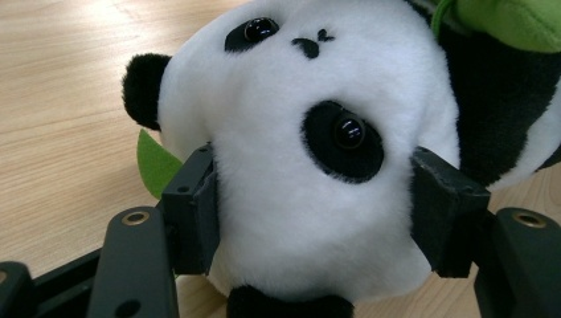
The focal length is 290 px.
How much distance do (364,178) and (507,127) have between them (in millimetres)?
48

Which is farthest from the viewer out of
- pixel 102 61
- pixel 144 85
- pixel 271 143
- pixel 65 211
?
pixel 102 61

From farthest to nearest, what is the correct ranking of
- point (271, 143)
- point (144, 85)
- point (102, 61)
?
point (102, 61) → point (144, 85) → point (271, 143)

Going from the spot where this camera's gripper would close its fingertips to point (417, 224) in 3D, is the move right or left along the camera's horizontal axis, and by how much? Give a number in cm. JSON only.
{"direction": "right", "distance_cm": 2.7}

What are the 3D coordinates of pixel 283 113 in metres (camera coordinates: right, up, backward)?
(0.001, 0.011, -0.071)

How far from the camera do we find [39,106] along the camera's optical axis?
0.170m

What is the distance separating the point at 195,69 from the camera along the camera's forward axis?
9.2 centimetres

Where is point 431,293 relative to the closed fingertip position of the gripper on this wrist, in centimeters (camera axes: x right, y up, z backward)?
(7.0, -6.9, -4.0)

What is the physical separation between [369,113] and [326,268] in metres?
0.042

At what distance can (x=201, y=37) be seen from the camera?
97 mm

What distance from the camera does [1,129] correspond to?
0.157 meters

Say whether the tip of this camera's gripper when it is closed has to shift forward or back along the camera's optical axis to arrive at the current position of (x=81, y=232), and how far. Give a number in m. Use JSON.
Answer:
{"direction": "forward", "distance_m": 0.023}

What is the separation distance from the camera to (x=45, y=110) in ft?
0.555

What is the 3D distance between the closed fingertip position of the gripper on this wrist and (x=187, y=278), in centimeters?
7.9

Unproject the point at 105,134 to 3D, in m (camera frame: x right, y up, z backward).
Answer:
(-0.103, 0.015, -0.168)

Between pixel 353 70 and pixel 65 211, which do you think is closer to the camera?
pixel 353 70

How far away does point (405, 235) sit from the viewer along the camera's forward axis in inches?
3.12

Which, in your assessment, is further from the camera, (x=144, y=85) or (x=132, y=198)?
(x=132, y=198)

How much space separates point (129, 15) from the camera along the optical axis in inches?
9.48

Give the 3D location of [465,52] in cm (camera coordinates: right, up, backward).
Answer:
(5.4, 3.2, -8.4)

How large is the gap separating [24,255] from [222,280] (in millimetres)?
102

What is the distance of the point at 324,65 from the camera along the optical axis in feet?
0.243

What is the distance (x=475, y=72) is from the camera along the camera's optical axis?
8.3cm

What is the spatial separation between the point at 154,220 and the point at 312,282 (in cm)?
4.3

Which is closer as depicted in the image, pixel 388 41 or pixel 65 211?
pixel 388 41

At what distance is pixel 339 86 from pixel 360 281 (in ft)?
0.174

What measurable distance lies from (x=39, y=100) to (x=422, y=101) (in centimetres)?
20.9
